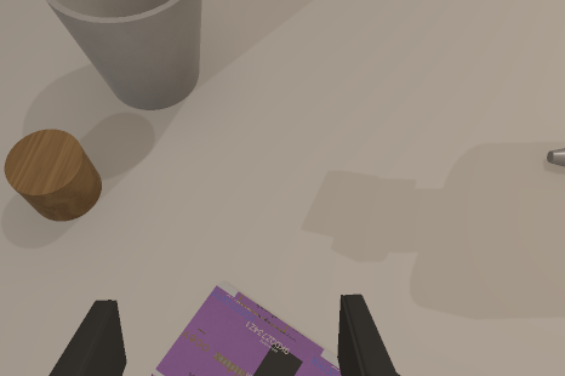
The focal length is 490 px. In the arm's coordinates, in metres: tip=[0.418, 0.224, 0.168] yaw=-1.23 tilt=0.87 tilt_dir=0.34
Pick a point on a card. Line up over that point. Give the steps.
Card: at (249, 366)
Where the gripper would land if lowered straight down: (242, 364)
Offset right in the picture ≈ 0.003 m
Offset up in the picture ≈ -0.001 m
Picture right, in the arm's axes = (cos(yaw), sin(yaw)) = (cos(-1.23), sin(-1.23)) = (0.334, -0.942)
Picture up, in the arm's axes = (-sin(yaw), cos(yaw)) = (0.942, 0.334)
Move = offset right * picture right + offset up * picture up = 0.003 * (0.334, -0.942) + (-0.001) * (0.942, 0.334) = (0.000, -0.003) m
Target = tip + move = (0.418, 0.224) + (0.000, -0.003) = (0.418, 0.221) m
Distance to move = sqrt(0.000^2 + (-0.003)^2) = 0.003 m
Lined up before the move (within 0.02 m)? 0.003 < 0.02, so yes
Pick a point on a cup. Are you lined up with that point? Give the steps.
Cup: at (135, 45)
Where the gripper would land if lowered straight down: (242, 364)
Offset right in the picture ≈ -0.045 m
Offset up in the picture ≈ 0.127 m
Picture right, in the arm's axes = (cos(yaw), sin(yaw)) = (cos(-1.23), sin(-1.23)) = (0.334, -0.942)
Picture up, in the arm's axes = (-sin(yaw), cos(yaw)) = (0.942, 0.334)
Move = offset right * picture right + offset up * picture up = -0.045 * (0.334, -0.942) + 0.127 * (0.942, 0.334) = (0.105, 0.085) m
Target = tip + move = (0.418, 0.224) + (0.105, 0.085) = (0.523, 0.309) m
Distance to move = sqrt(0.105^2 + 0.085^2) = 0.135 m
Lined up (within 0.02 m)? 0.135 >= 0.02, so no
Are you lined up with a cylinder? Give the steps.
Cylinder: at (53, 175)
Where the gripper would land if lowered straight down: (242, 364)
Offset right in the picture ≈ -0.084 m
Offset up in the picture ≈ 0.078 m
Picture right, in the arm's axes = (cos(yaw), sin(yaw)) = (cos(-1.23), sin(-1.23)) = (0.334, -0.942)
Picture up, in the arm's axes = (-sin(yaw), cos(yaw)) = (0.942, 0.334)
Move = offset right * picture right + offset up * picture up = -0.084 * (0.334, -0.942) + 0.078 * (0.942, 0.334) = (0.045, 0.105) m
Target = tip + move = (0.418, 0.224) + (0.045, 0.105) = (0.463, 0.329) m
Distance to move = sqrt(0.045^2 + 0.105^2) = 0.114 m
Lined up (within 0.02 m)? 0.114 >= 0.02, so no
